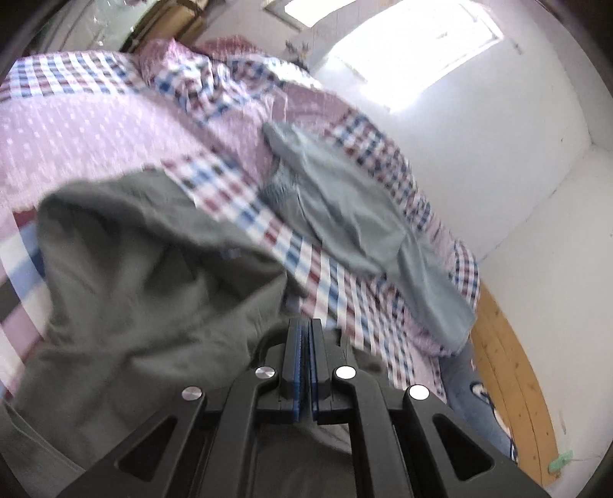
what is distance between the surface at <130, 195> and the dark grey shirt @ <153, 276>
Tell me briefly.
Somewhere around 3 inches.

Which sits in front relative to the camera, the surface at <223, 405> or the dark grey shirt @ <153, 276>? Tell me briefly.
Should be the surface at <223, 405>.

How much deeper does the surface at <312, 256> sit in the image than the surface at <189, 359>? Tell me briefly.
Just about 12 inches.

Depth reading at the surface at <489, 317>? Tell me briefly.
Somewhere near 39 inches.

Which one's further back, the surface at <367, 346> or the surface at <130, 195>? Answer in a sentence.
The surface at <367, 346> sits farther back.

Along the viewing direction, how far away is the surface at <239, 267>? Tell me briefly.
Somewhere near 9 inches.

